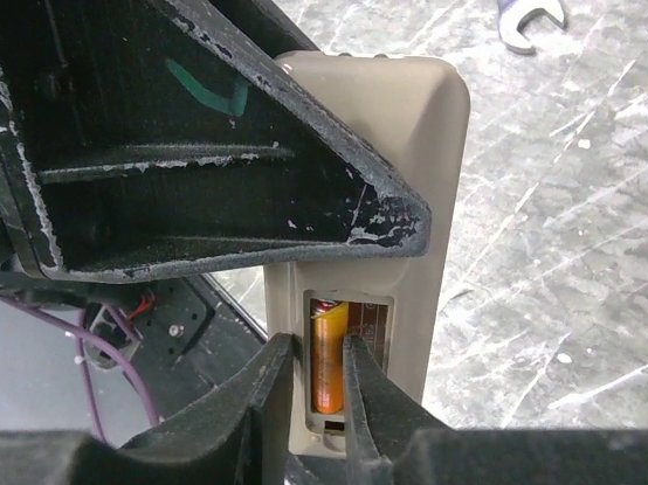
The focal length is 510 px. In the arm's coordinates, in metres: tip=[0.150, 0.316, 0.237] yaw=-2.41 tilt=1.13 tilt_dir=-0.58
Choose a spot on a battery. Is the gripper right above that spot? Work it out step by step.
Battery: pixel (331, 312)
Going straight down, the gripper lands at: (316, 341)
Gap right in the picture ≈ 0.010 m
Gap up in the picture ≈ 0.007 m
Picture right, in the arm's axes = (cos(yaw), sin(yaw)) = (cos(-2.41), sin(-2.41)) = (-0.744, -0.668)
Picture up, in the arm's axes = (-sin(yaw), cos(yaw)) = (0.668, -0.744)
Move = gap right · picture right + gap up · picture up = 0.010 · (-0.744, -0.668) + 0.007 · (0.668, -0.744) = (-0.003, -0.012) m
Goal = tip + move = (0.150, 0.316) + (-0.003, -0.012) = (0.147, 0.304) m
Length of the move = √((-0.003)² + (-0.012)²) = 0.012 m
Lined up (within 0.02 m)? 0.012 < 0.02, so yes
